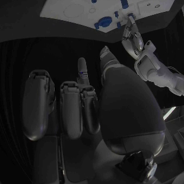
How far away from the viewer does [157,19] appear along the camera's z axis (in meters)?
0.277

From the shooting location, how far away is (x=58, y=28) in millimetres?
266

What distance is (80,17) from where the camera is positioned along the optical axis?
22.6cm

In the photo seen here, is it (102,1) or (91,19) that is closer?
(102,1)

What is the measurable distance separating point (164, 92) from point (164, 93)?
0.018m

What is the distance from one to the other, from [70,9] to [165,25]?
2.336 feet

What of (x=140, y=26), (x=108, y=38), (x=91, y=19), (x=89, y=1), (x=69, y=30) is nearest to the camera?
(x=89, y=1)

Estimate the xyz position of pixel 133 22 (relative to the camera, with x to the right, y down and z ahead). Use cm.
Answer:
(16.5, -21.9, 23.7)

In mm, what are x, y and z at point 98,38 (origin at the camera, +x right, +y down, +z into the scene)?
(47, -316, 534)

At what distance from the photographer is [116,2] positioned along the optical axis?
0.155 m

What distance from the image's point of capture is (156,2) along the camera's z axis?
14.0 centimetres

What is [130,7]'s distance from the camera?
192mm

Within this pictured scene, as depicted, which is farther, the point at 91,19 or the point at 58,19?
the point at 91,19

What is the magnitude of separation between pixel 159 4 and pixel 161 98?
133.3cm

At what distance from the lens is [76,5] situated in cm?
16.4

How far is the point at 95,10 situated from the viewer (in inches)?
7.97

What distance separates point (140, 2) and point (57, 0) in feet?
0.861

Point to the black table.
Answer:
(14,0)
